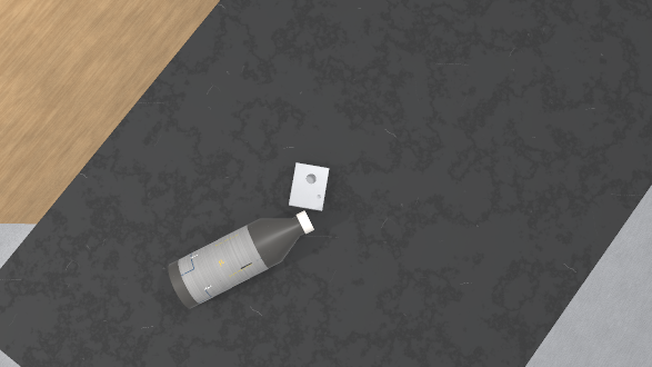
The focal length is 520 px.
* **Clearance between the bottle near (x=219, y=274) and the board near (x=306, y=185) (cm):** 1.3
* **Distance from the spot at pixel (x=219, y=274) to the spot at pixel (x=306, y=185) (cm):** 17.3
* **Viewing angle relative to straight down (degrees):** 5
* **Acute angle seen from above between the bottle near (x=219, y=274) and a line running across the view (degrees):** 27
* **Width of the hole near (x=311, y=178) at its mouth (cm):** 1.4
